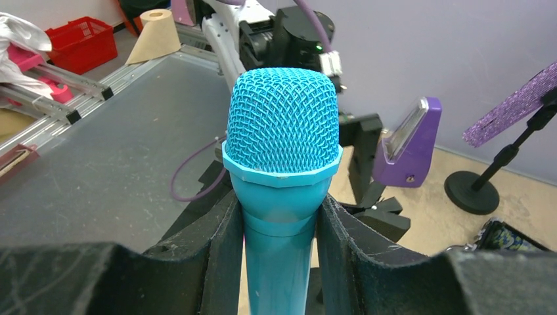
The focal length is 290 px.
How far is pixel (320, 184) from where the picture was taken? Answer in inches. Digits only. 4.2
Let me check the distance from pixel (320, 184) to pixel (181, 184). Answer in inches. Digits only. 21.6
depth from camera for pixel (181, 184)
Answer in inches. Digits only. 23.7
Need depth of pixel (290, 231) from the camera. Answer in inches. Digits only. 4.6
If you stretched a string from pixel (174, 105) straight to pixel (138, 80), how long would it be? Answer in inches. Digits only. 6.8
Say the depth of pixel (174, 105). Answer in inches. Digits only. 30.2
